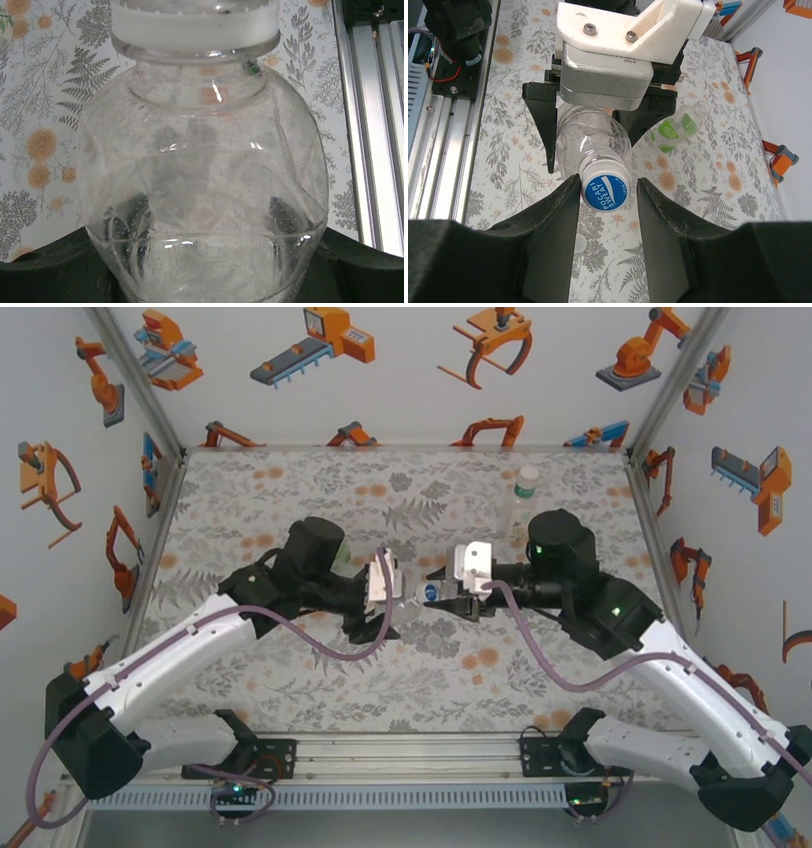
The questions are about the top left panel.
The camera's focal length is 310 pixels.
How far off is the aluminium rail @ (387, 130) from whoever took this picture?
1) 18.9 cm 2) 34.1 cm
2
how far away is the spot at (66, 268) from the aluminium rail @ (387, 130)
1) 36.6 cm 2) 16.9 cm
1
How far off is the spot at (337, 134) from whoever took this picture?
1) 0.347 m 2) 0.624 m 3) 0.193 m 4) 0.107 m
1
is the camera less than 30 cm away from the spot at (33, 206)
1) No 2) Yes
1
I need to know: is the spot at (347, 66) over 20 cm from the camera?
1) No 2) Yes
2
